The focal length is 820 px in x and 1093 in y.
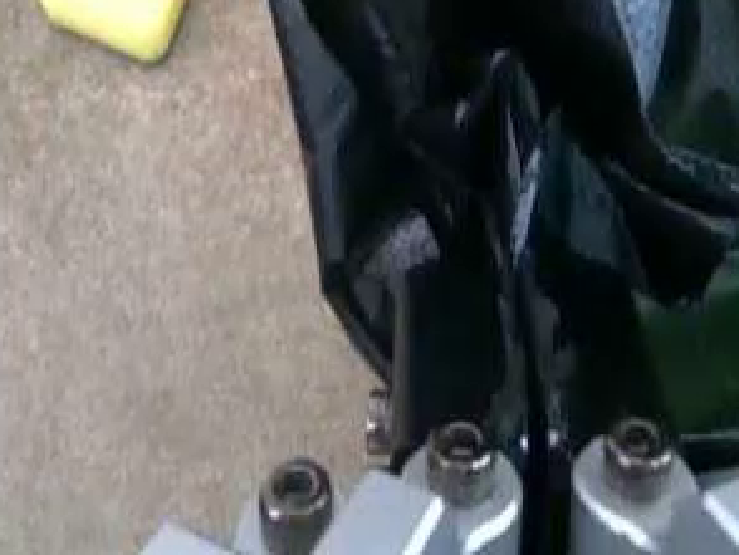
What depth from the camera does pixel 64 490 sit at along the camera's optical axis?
1.363 ft

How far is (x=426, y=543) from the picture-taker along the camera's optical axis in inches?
3.06

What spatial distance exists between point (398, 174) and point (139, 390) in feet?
1.046

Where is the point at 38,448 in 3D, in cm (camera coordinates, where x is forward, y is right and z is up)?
(42.1, -16.4, -6.4)

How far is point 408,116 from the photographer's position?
0.134m

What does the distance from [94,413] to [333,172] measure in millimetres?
317

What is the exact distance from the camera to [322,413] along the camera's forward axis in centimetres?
42.8

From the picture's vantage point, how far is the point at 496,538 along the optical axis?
89mm

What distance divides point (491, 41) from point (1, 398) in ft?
1.219

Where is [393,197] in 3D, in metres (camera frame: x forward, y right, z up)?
(0.144, 0.004, 0.011)

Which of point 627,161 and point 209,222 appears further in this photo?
point 209,222

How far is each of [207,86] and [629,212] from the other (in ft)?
1.243

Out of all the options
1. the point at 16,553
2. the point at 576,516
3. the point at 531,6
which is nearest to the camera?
the point at 576,516

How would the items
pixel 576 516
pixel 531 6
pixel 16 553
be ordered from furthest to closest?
1. pixel 16 553
2. pixel 531 6
3. pixel 576 516

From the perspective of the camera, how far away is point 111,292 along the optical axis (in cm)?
44.3

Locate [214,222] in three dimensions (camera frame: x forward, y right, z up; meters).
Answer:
(0.455, -0.084, 0.023)

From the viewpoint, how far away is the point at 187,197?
0.458 metres

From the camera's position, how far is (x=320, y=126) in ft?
0.477

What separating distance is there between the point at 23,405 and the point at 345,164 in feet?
1.097

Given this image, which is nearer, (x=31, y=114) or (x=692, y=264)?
(x=692, y=264)

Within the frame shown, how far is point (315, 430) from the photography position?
42.6 cm

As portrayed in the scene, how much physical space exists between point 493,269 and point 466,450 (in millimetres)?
32

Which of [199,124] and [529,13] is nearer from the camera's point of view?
[529,13]
